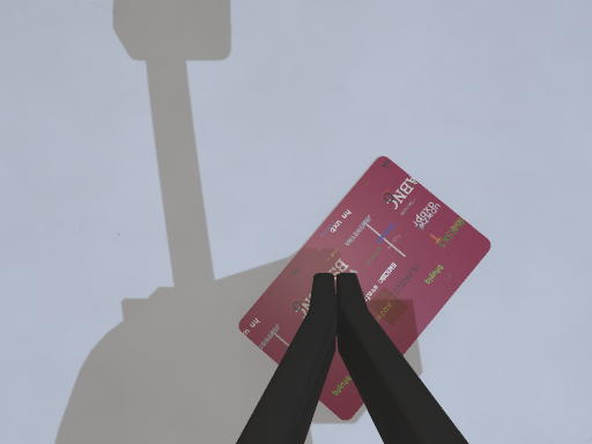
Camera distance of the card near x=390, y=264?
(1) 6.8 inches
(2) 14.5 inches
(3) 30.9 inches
1
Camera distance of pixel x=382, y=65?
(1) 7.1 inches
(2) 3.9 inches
1
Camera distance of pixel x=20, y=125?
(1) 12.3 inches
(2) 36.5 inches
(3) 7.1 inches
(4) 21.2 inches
3
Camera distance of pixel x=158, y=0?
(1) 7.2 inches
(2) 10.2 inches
1
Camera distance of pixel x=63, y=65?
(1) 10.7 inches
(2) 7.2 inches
2
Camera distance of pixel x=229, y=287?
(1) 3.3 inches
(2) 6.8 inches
2
